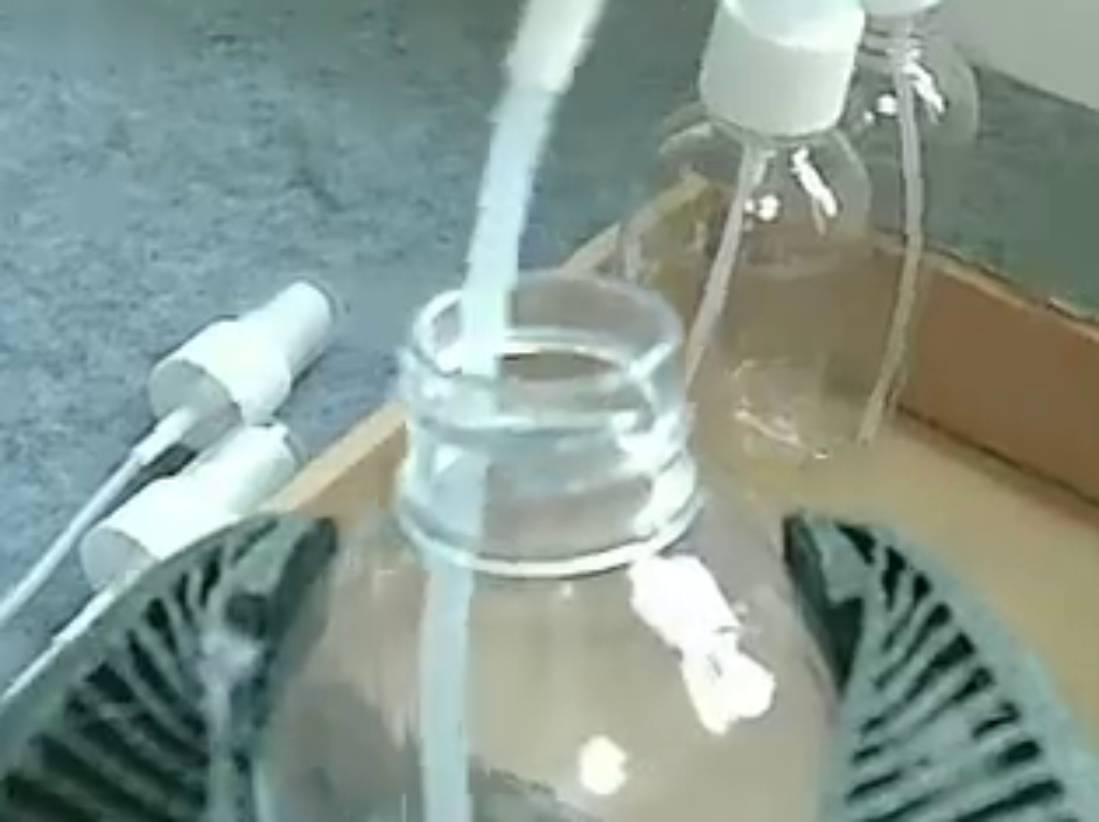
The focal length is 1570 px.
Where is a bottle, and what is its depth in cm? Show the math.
Location: (649, 704)
Edge pixels: (288, 675), (824, 675)
Size in pixels = 824 - 288 = 536 px
Real size ≈ 3.6 cm
Distance from the camera = focal length · real size / size in pixels = 1570 · 3.6 / 536 = 10.5 cm
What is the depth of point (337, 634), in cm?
10.6
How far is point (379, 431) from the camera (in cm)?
25.9
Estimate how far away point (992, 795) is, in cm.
9.0
